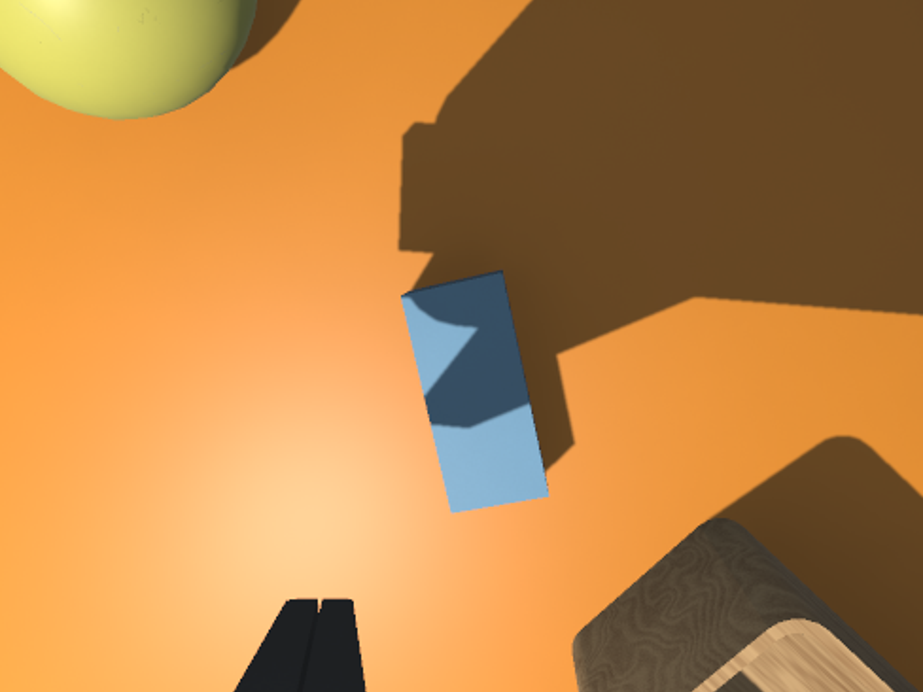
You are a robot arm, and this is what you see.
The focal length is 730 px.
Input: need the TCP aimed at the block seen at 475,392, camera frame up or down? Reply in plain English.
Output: Per the wrist feed, pointing the jaws at the block seen at 475,392 needs a move up.
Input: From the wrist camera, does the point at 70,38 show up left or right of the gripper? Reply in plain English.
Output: To bring the tool in line with the point at 70,38, nudge it left.
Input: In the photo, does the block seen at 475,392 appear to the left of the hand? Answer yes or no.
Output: No.
